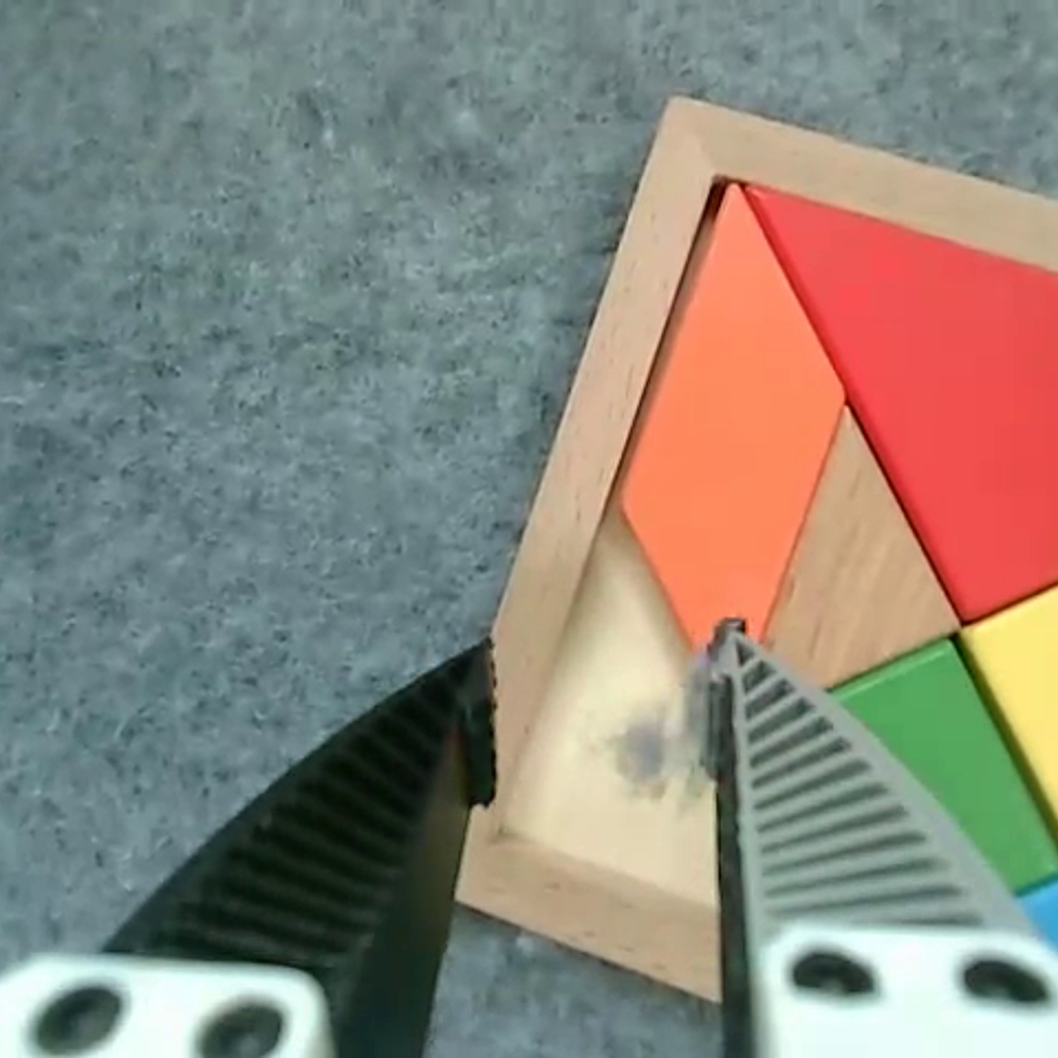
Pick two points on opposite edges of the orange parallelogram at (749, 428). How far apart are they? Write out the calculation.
Physical size ≈ 2.6 cm
Endpoints: (651, 391), (824, 457)
Size in pixels = sqrt((824 - 651)^2 + (457 - 391)^2) = 185 px
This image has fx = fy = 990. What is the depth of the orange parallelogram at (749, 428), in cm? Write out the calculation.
Distance from the camera = focal length * physical size / size in pixels = 990 * 2.6 / 185 = 13.9 cm
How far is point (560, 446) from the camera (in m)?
0.143
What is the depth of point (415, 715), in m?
0.113
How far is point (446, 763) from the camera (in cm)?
10.9
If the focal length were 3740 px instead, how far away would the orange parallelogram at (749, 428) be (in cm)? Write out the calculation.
Distance from the camera = focal length * physical size / size in pixels = 3740 * 2.6 / 185 = 52.6 cm
